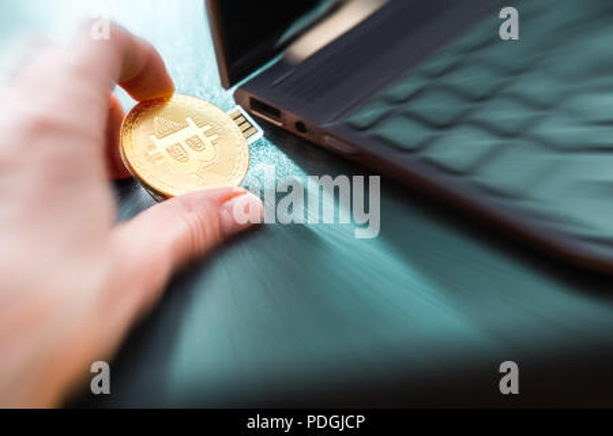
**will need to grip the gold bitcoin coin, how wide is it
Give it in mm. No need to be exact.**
39 millimeters

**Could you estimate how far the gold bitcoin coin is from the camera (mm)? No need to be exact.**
235 millimeters

